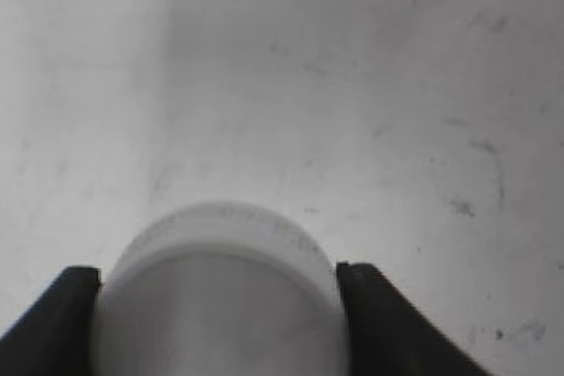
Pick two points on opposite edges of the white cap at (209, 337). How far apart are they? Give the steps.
Real span ≈ 3.8 cm
Edges: (93, 337), (346, 337)
Span in pixels = 346 - 93 = 253 px
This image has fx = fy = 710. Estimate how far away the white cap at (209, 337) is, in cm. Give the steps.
Depth = focal length × real span / span in pixels = 710 × 3.8 / 253 = 10.7 cm
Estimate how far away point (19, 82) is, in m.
0.162
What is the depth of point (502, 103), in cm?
14.9
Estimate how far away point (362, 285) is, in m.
0.106
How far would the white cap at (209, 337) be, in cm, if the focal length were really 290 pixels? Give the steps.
Depth = focal length × real span / span in pixels = 290 × 3.8 / 253 = 4.4 cm
